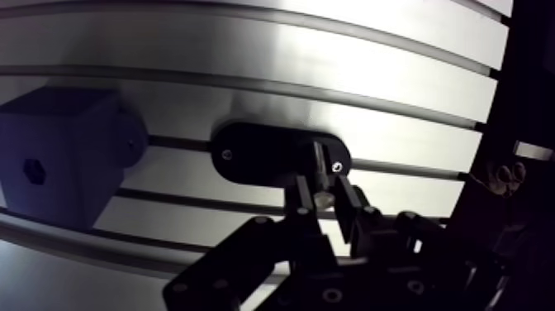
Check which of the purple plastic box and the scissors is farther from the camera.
The scissors.
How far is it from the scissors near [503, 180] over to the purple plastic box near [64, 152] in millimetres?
Approx. 1765 millimetres.
